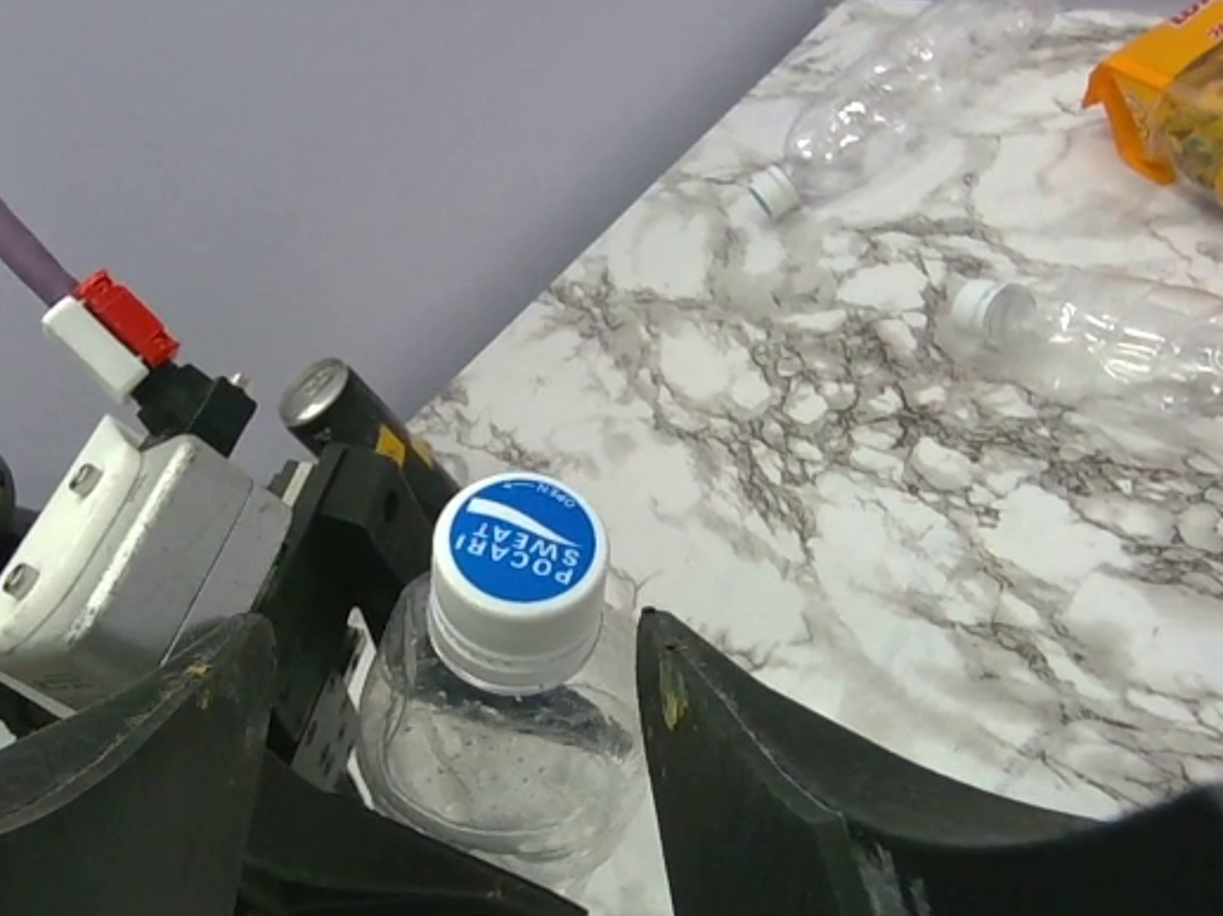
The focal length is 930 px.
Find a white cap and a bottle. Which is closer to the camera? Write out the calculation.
White cap: at (521, 545), depth ≈ 15.3 cm
Bottle: at (968, 36), depth ≈ 61.3 cm
Depths: 15.3 < 61.3
Closer: white cap
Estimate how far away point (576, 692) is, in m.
0.169
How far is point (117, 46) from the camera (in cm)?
58.4
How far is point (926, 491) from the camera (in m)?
0.481
